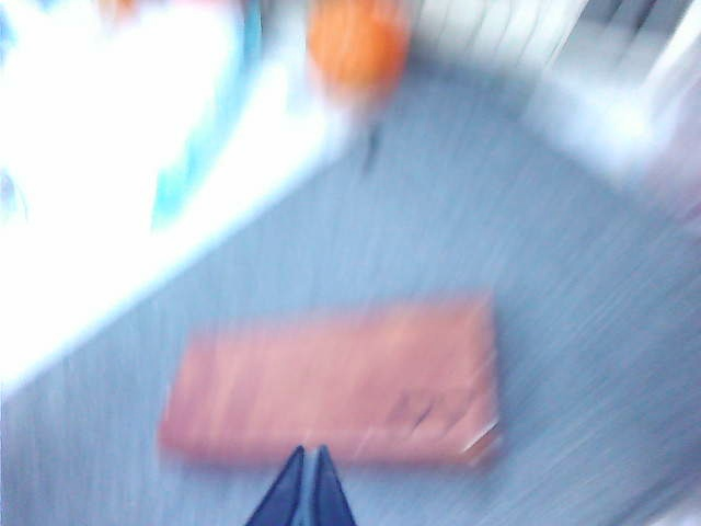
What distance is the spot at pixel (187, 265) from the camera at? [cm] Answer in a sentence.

The estimated depth of the spot at pixel (187, 265) from the camera is 35.9 centimetres.

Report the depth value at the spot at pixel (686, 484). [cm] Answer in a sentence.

In camera coordinates, the spot at pixel (686, 484) has a depth of 20.6 centimetres.

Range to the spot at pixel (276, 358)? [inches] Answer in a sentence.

The estimated depth of the spot at pixel (276, 358) from the camera is 10.1 inches.

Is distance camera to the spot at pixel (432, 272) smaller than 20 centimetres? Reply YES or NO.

NO

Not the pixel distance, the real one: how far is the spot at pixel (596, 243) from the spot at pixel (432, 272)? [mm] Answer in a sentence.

The straight-line distance between the spot at pixel (596, 243) and the spot at pixel (432, 272) is 87 millimetres.

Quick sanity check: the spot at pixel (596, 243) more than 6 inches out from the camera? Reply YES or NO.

YES

